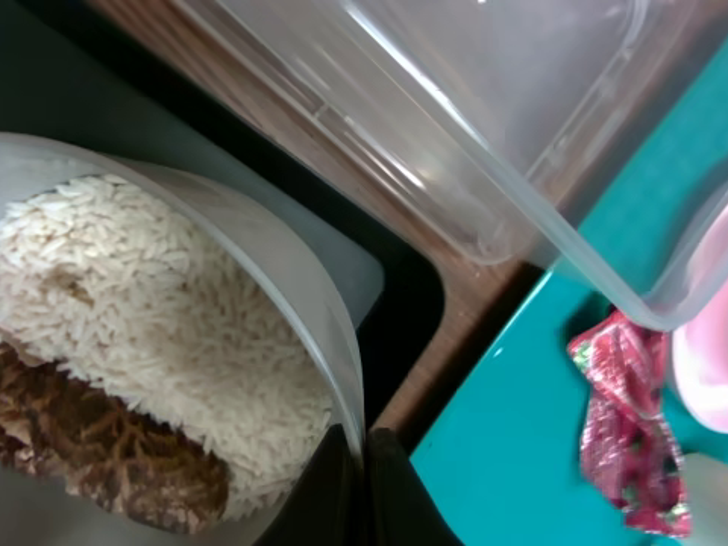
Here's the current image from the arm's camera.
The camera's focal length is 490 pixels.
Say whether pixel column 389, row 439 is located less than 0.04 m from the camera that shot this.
No.
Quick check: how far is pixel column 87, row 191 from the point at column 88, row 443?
I'd say 0.056 m.
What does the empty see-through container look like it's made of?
It looks like it's made of clear plastic.
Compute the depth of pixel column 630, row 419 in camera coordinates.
Depth: 0.290 m.
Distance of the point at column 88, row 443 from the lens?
0.109 m from the camera.
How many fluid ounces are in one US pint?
16 fluid ounces
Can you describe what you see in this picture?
A bowl of white rice with a brown shredded topping sits in a dark tray, next to an empty clear container, a crumpled red and pink wrapper and a pink item on a bright teal surface.
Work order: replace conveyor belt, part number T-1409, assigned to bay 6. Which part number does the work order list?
The work order lists part number T-1409.
